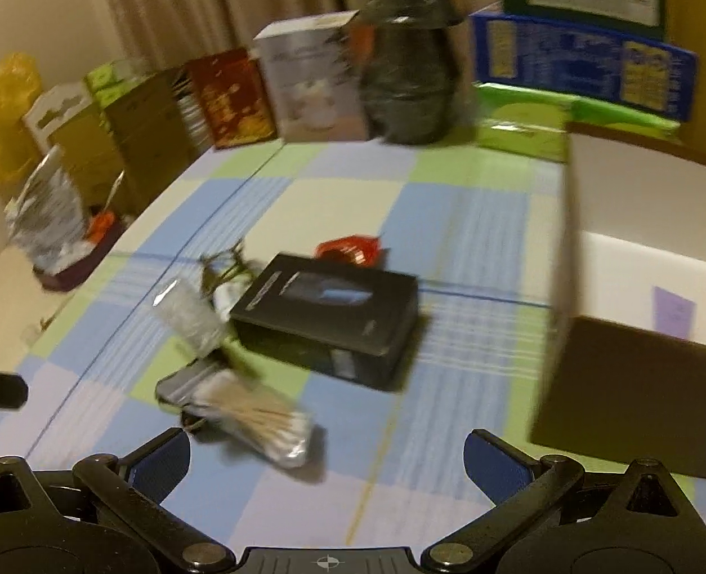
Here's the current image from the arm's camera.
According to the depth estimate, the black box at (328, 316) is 29.0 centimeters from the camera.
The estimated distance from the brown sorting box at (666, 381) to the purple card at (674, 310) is 16.6 centimeters.
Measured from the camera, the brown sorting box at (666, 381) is 15.9 centimeters away.
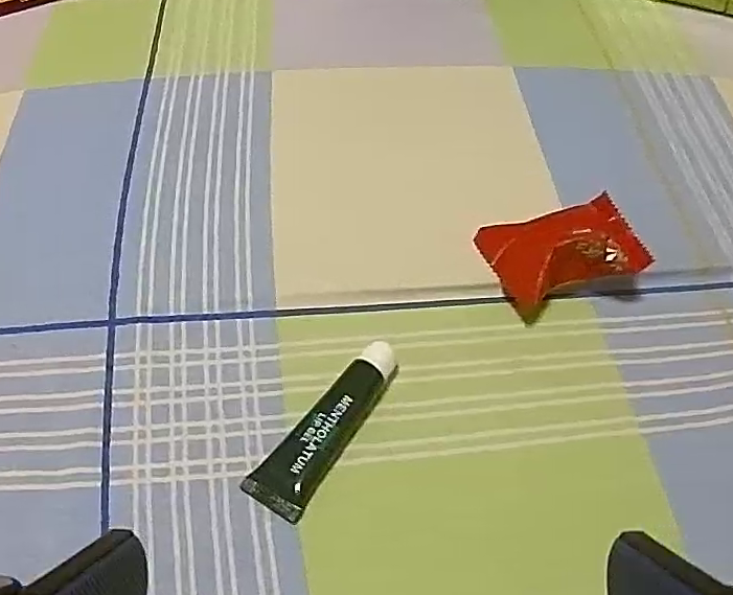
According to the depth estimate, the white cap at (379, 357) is 30.9 centimeters from the camera.
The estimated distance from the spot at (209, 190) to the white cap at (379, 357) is 12.9 centimeters.
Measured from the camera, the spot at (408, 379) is 31.9 centimeters away.
